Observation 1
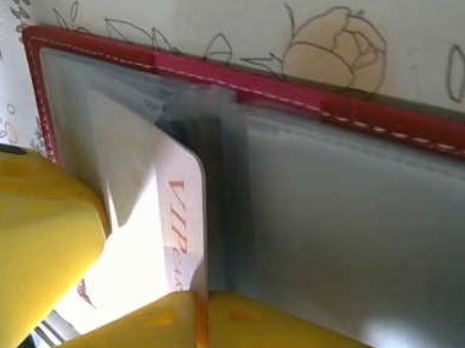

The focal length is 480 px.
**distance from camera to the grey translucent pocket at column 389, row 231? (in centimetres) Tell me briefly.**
About 8.0 cm.

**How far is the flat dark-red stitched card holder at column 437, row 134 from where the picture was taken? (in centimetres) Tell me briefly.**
About 7.0 cm.

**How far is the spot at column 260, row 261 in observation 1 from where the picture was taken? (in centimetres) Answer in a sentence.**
The camera is 10.5 cm from the spot at column 260, row 261 in observation 1.

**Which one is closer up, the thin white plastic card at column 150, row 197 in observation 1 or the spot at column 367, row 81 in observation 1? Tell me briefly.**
The spot at column 367, row 81 in observation 1.

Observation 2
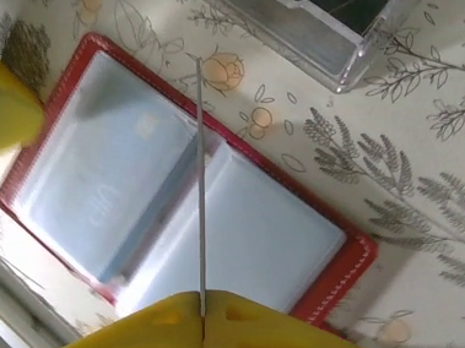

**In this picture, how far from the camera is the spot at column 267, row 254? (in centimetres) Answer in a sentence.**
The depth is 20.0 cm.

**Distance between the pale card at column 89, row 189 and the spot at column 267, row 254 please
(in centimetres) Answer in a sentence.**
They're about 8.8 cm apart.

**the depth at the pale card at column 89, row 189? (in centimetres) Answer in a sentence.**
It's about 22.1 cm away.

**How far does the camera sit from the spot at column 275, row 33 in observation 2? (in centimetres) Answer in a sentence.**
The spot at column 275, row 33 in observation 2 sits about 18.7 cm away.

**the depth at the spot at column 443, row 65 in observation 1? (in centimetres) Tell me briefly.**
Around 6.6 cm.

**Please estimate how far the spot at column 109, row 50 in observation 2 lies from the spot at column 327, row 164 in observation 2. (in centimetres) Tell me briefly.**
approx 10.8 cm

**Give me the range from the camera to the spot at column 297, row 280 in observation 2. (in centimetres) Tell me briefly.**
Approximately 19.9 cm.

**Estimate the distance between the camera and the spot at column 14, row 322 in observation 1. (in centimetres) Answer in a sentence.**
It's roughly 11.2 cm from the lens.

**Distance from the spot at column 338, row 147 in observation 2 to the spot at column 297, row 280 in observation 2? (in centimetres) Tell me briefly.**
Looks like 5.6 cm.

